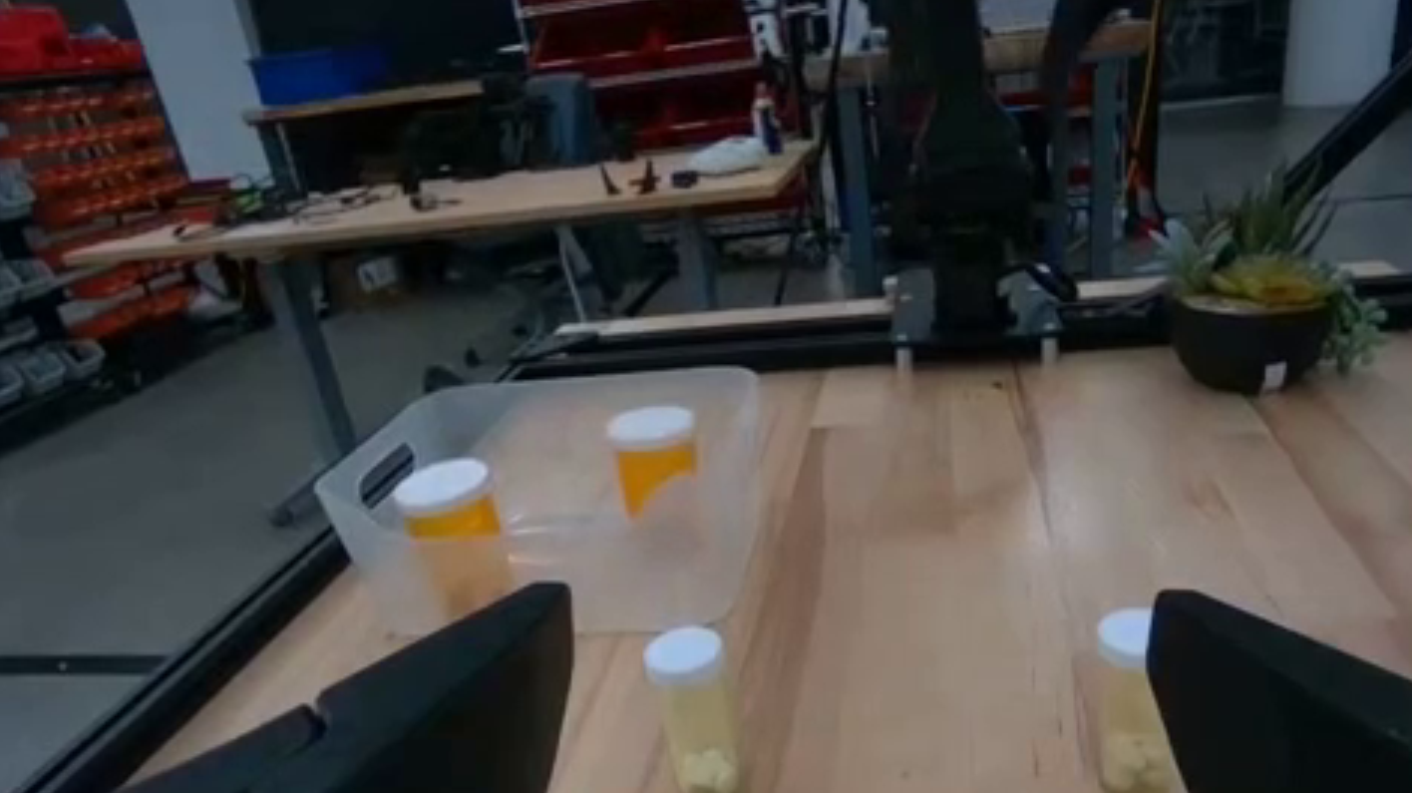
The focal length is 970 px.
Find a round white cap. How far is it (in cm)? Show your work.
Location: (683, 653)
Edges: (644, 661), (721, 652)
Size in pixels = sqrt((721 - 644)^2 + (661 - 652)^2) = 78 px
Physical size ≈ 2.6 cm
Distance from the camera = focal length * physical size / size in pixels = 970 * 2.6 / 78 = 32.3 cm
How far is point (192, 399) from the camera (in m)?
4.034
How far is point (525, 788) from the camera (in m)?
0.092
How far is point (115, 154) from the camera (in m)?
3.958
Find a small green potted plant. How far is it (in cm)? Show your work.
Location: (1275, 312)
Edges: (1219, 209), (1300, 376)
Size in pixels = sqrt((1300 - 1219)^2 + (376 - 209)^2) = 186 px
Physical size ≈ 11.9 cm
Distance from the camera = focal length * physical size / size in pixels = 970 * 11.9 / 186 = 62.1 cm
